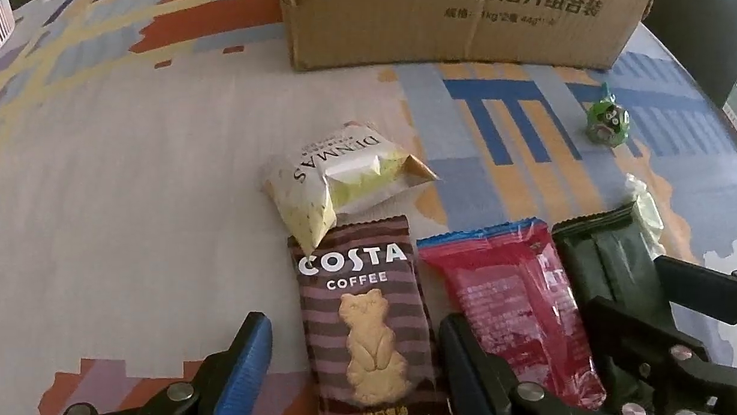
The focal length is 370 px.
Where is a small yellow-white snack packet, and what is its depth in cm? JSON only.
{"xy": [345, 173], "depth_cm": 12.3}
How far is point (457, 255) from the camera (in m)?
0.125
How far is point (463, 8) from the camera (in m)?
0.162
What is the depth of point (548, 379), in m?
0.099
